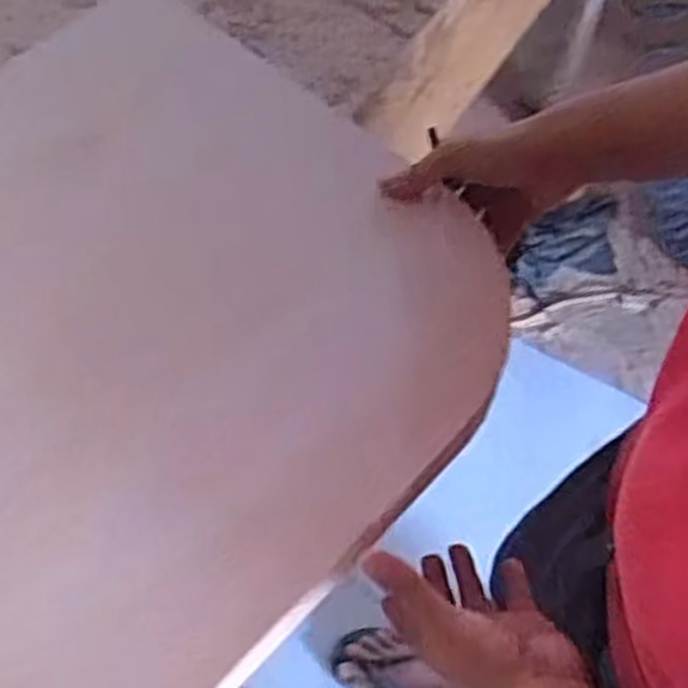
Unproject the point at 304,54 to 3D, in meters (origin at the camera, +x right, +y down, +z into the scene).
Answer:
(-0.037, -0.271, 0.860)

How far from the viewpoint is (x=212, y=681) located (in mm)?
576

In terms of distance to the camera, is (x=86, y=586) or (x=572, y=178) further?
(x=572, y=178)

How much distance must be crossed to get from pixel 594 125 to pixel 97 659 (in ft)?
1.580

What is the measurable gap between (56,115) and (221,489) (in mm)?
356

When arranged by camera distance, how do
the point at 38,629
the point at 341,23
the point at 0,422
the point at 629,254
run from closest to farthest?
the point at 38,629
the point at 0,422
the point at 341,23
the point at 629,254

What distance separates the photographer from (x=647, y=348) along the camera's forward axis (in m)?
1.583

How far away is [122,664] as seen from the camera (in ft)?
1.887

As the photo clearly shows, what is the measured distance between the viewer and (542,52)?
5.409 ft

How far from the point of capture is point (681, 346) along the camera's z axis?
41.4cm

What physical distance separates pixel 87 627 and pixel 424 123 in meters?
0.653

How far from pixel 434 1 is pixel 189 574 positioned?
0.591m

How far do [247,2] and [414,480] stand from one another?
51.9cm

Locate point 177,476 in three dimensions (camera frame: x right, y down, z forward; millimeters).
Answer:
(-115, 91, 640)

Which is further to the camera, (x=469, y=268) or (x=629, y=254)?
(x=629, y=254)

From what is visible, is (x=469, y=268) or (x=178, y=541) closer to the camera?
(x=178, y=541)

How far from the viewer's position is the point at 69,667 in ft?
1.885

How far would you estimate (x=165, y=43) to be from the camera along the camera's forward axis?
32.66 inches

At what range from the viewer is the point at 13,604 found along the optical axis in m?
0.595

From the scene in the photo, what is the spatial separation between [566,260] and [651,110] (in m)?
1.029

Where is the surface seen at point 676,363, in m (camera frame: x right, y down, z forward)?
(0.144, 0.008, 0.418)

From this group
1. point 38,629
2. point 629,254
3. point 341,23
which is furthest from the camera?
point 629,254

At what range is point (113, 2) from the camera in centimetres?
86.7
